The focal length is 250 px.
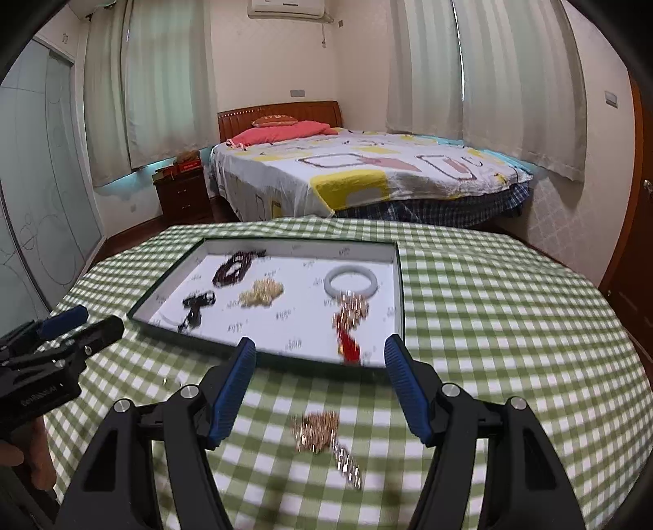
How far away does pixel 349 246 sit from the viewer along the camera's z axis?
14.22 inches

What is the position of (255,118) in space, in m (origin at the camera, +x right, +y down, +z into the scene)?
(-0.634, -1.608, 2.074)

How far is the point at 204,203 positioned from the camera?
1984mm

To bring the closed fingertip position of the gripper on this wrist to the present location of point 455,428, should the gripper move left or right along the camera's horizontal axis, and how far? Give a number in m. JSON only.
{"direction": "right", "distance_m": 0.039}

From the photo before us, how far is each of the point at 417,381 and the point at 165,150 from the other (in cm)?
254.7

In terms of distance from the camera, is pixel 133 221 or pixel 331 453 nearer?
pixel 331 453

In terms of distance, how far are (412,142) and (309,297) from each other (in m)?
1.534

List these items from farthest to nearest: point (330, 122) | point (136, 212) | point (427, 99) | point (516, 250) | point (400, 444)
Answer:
point (330, 122), point (136, 212), point (427, 99), point (516, 250), point (400, 444)

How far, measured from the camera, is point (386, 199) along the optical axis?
2.038ft

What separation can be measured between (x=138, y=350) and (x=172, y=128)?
7.723 feet

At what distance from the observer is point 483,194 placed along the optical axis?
0.838m

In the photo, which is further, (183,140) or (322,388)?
(183,140)

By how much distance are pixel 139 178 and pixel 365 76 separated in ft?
7.977

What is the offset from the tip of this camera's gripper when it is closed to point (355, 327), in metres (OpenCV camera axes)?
(0.038, 0.015, 0.136)

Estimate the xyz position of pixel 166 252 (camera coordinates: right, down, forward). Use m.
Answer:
(-0.322, -0.057, 0.457)

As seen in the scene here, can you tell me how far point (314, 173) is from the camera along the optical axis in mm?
599

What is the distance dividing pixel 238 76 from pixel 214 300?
2.614 meters

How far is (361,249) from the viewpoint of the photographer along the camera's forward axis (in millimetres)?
359

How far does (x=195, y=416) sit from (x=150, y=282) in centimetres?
40.3

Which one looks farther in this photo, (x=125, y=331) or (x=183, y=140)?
(x=183, y=140)

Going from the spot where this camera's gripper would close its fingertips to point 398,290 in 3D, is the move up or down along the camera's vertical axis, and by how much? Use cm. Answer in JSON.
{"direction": "up", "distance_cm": 2.3}

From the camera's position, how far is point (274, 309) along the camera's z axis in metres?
0.299

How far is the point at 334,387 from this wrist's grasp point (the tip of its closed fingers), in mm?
102

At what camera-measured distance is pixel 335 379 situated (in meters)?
0.215

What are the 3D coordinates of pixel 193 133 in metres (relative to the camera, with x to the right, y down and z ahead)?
(-1.174, -1.362, 1.827)

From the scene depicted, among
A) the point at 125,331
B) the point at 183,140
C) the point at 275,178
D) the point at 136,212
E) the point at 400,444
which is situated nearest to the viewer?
the point at 400,444

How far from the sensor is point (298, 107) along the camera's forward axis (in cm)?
221.5
